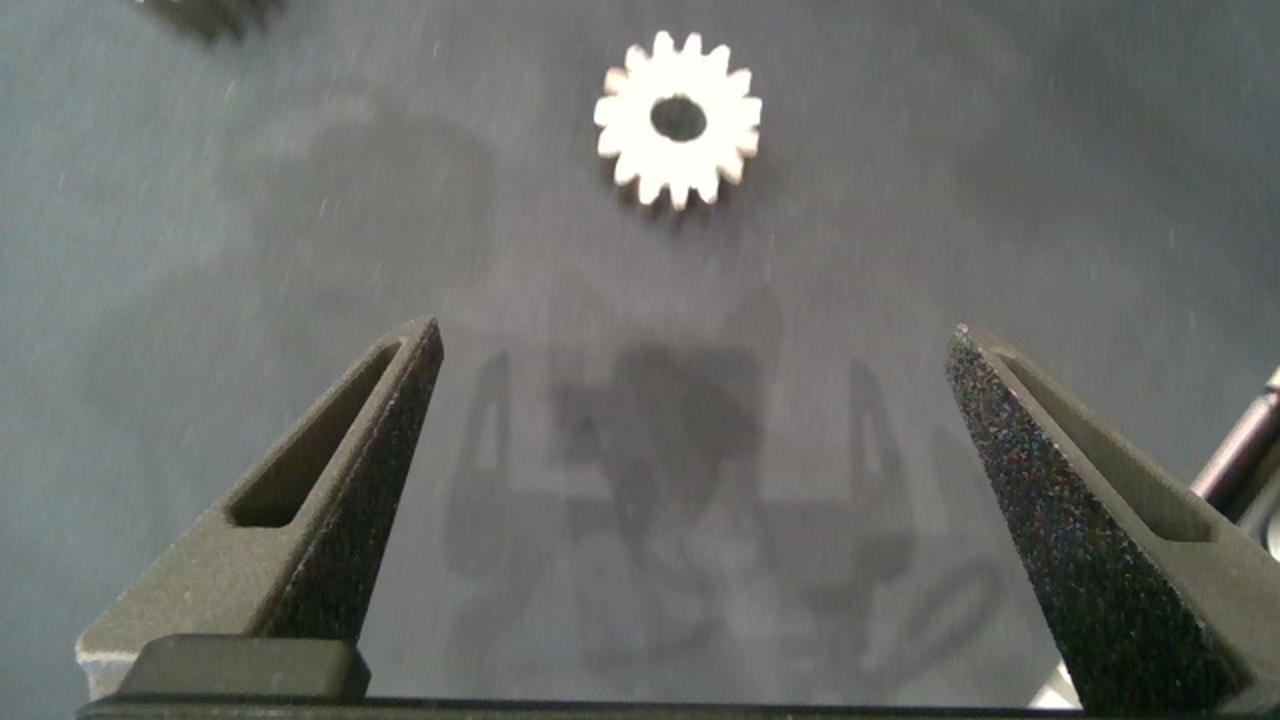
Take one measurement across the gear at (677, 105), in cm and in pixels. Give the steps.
Actual size ≈ 3.9 cm
Opposite edges: (669, 192), (684, 43)
Size in pixels = √((684 - 669)² + (192 - 43)²) = 150 px
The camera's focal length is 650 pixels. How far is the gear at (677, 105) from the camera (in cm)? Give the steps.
Distance from the camera = focal length × actual size / size in pixels = 650 × 3.9 / 150 = 16.9 cm
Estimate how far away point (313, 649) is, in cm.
6.1
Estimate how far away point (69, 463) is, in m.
0.178
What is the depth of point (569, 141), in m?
0.187
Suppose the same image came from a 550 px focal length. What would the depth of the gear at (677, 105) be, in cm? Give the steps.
Distance from the camera = focal length × actual size / size in pixels = 550 × 3.9 / 150 = 14.3 cm
